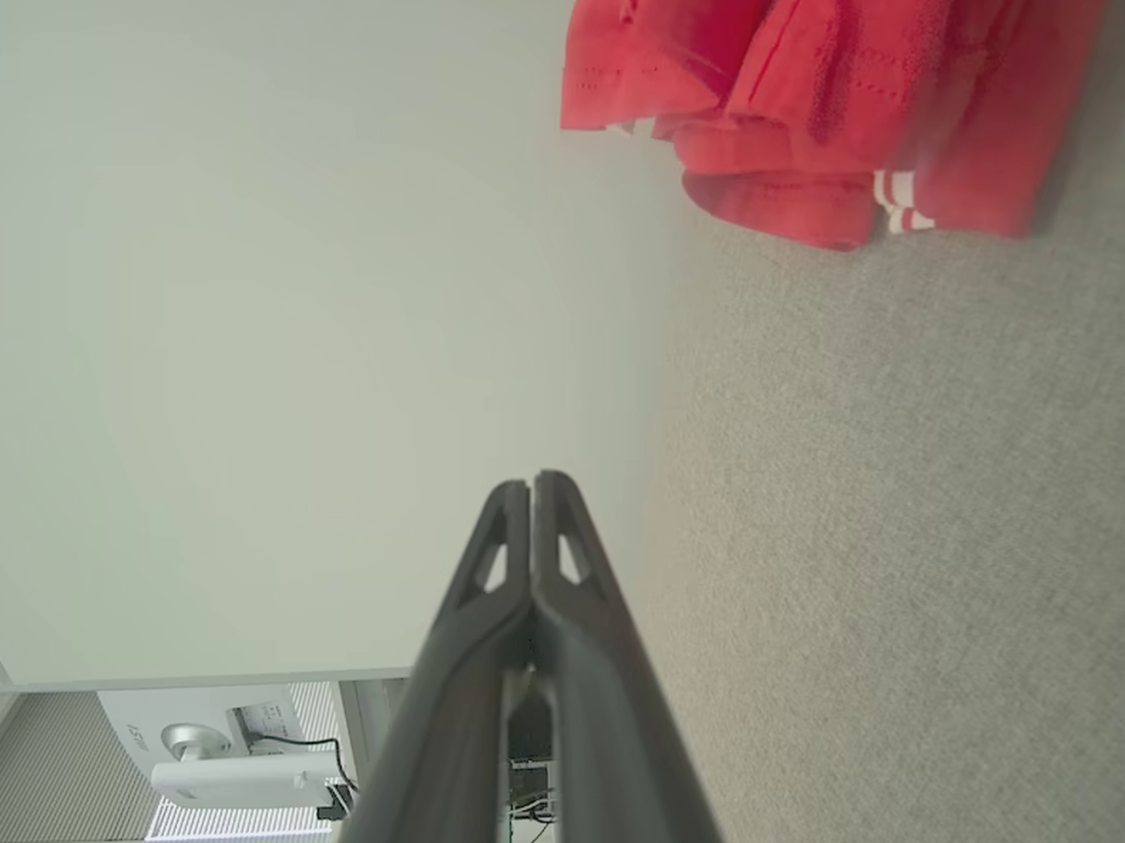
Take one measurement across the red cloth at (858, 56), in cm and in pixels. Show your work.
True size ≈ 14.5 cm
Endpoints: (567, 56), (1087, 56)
Size in pixels = 1087 − 567 = 520 px
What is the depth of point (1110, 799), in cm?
14.3
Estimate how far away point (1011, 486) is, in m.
0.16
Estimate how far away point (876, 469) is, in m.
0.21
